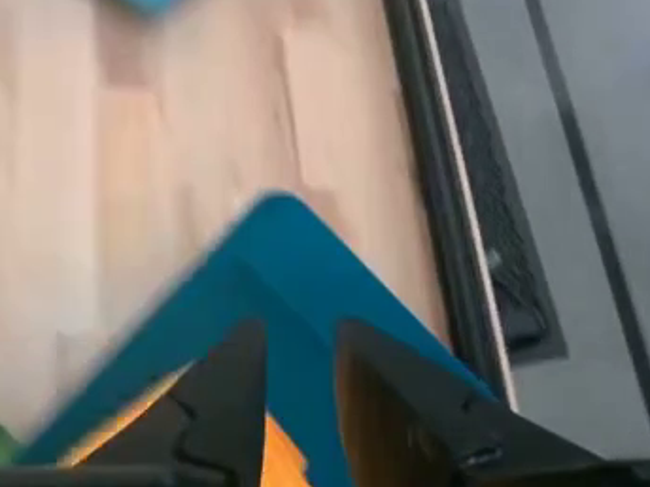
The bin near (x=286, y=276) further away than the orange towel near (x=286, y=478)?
Yes
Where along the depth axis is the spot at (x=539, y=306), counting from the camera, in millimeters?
851
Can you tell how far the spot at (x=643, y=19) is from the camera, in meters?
2.527
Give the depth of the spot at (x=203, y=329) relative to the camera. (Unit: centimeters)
33.3
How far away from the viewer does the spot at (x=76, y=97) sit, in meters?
0.339
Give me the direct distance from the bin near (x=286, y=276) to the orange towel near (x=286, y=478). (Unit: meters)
0.114
